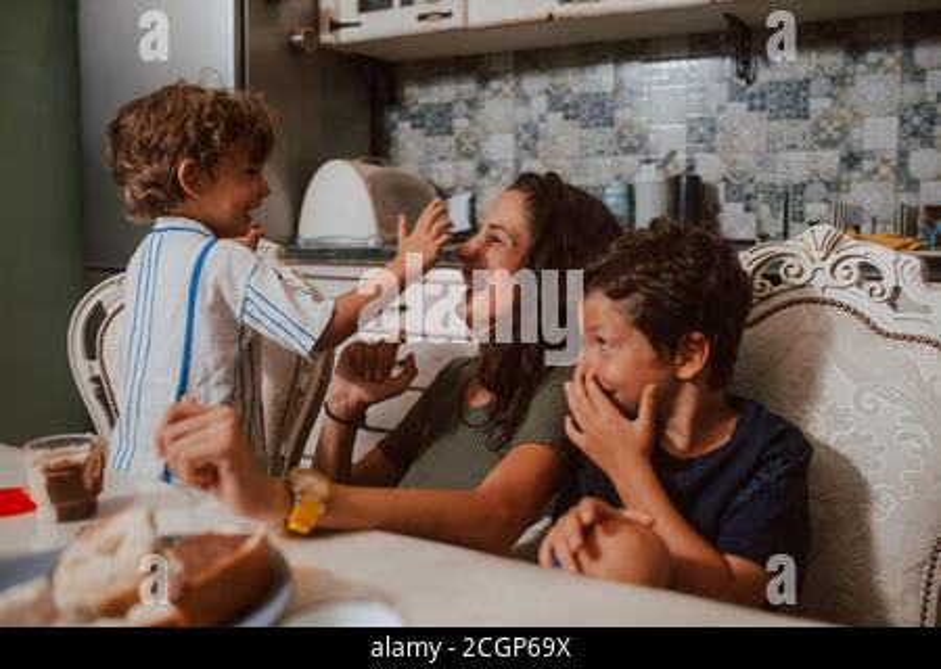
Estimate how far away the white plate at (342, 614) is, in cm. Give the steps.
Endpoints: (281, 622), (404, 622)
Physical span ~ 8.6 cm
Span in the image = 404 - 281 = 123 px
Focal length ~ 900 px
Depth = focal length * physical span / span in the image = 900 * 8.6 / 123 = 62.9 cm
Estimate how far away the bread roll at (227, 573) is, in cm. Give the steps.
Endpoints: (167, 576), (275, 576)
Physical span ~ 7.4 cm
Span in the image = 275 - 167 = 108 px
Depth = focal length * physical span / span in the image = 900 * 7.4 / 108 = 61.7 cm
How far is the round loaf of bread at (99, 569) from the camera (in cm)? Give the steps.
Endpoints: (115, 513), (115, 617)
Physical span ~ 7.3 cm
Span in the image = 617 - 513 = 104 px
Depth = focal length * physical span / span in the image = 900 * 7.3 / 104 = 63.2 cm
